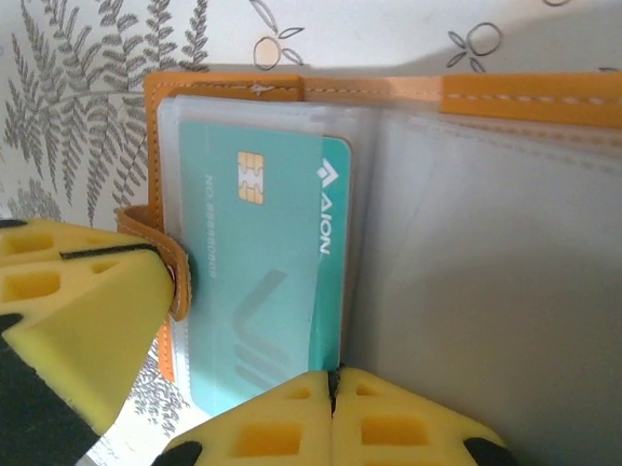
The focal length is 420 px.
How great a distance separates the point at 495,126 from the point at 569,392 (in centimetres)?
4.3

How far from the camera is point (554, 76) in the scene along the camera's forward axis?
0.208 feet

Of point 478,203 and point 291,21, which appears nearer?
point 478,203

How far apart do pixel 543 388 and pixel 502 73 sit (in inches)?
2.11

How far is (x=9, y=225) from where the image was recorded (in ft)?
0.37

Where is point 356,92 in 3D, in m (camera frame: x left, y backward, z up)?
(-0.010, -0.089, 0.030)

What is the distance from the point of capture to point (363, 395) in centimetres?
7.9

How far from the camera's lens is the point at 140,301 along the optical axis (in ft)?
0.34

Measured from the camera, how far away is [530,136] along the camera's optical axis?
64 mm

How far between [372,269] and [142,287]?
0.06m

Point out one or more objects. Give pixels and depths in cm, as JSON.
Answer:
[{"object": "teal card", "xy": [264, 275], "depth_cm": 9.9}]

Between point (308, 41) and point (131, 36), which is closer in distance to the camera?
point (308, 41)

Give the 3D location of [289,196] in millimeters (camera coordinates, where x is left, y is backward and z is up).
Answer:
(4, -89, 8)

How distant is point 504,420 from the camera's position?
2.75 inches

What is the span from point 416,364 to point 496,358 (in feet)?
0.06

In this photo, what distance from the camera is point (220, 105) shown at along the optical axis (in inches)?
3.94

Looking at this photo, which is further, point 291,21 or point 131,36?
point 131,36

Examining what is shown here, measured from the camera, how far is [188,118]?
0.354 feet
